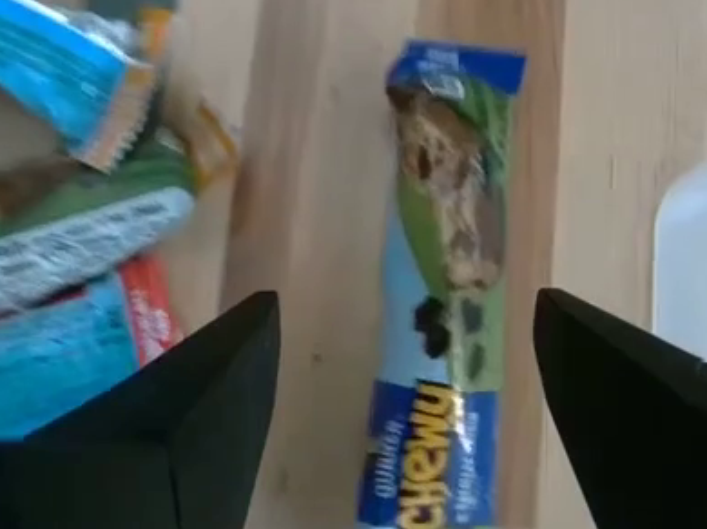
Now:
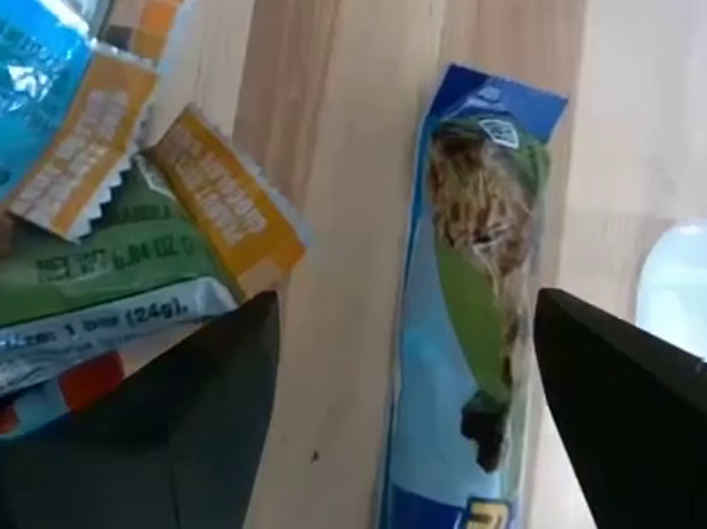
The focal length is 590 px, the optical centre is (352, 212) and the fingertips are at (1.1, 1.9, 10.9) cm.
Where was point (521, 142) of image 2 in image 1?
[467, 92]
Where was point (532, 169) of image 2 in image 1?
[478, 112]
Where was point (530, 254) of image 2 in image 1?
[472, 180]
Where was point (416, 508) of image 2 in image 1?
[385, 392]
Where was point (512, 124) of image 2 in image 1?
[459, 79]
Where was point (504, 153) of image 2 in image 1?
[444, 101]
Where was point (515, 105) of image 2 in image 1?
[471, 65]
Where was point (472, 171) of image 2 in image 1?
[411, 116]
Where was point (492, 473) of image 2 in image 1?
[436, 360]
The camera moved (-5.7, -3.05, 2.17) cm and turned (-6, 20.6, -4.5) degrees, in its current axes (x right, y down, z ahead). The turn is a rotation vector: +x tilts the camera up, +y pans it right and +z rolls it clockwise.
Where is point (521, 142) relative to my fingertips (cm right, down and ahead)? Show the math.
Match in image 1: (467, 92)
Lens distortion: small
With the camera's turn undone = (467, 92) rotated by (6, -20.6, 4.5) degrees = (265, 28)
Shift in x = 265 - 521 = -256 px
Pixels from centre = 265 - 352 = -87 px
Depth = (focal length * move right - pixels from centre * move ahead) / shift = (590 * (-5.7) - (-87) * 2.17) / (-256) = (-3363 - (-188.79)) / (-256) = -3174.21 / (-256) = 12.4 cm
Right of the camera = (x - centre x) * depth / focal length = (521 - 352) * 12.4 / 590 = 3.6 cm
Down from the camera = (y - centre y) * depth / focal length = (142 - 212) * 12.4 / 590 = -1.5 cm
From the fingertips = (right, down, depth) - fingertips = (3.6, -1.5, 12.4) - (1.1, 1.9, 10.9) = (2.5, -3.4, 1.5) cm
If I closed now, would that point be between the fingertips? no
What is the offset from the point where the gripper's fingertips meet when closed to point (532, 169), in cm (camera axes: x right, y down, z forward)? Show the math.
Match in image 1: (478, 112)
Lens distortion: small
With the camera's turn undone = (478, 112) rotated by (6, -20.6, 4.5) degrees = (274, 50)
Shift in x = 274 - 532 = -258 px
Pixels from centre = 274 - 352 = -78 px
Depth = (focal length * move right - pixels from centre * move ahead) / shift = (590 * (-5.7) - (-78) * 2.17) / (-258) = (-3363 - (-169.26)) / (-258) = -3193.74 / (-258) = 12.4 cm
Right of the camera = (x - centre x) * depth / focal length = (532 - 352) * 12.4 / 590 = 3.8 cm
Down from the camera = (y - centre y) * depth / focal length = (169 - 212) * 12.4 / 590 = -0.9 cm
From the fingertips = (right, down, depth) - fingertips = (3.8, -0.9, 12.4) - (1.1, 1.9, 10.9) = (2.7, -2.8, 1.5) cm
If I closed now, would that point be between the fingertips? no
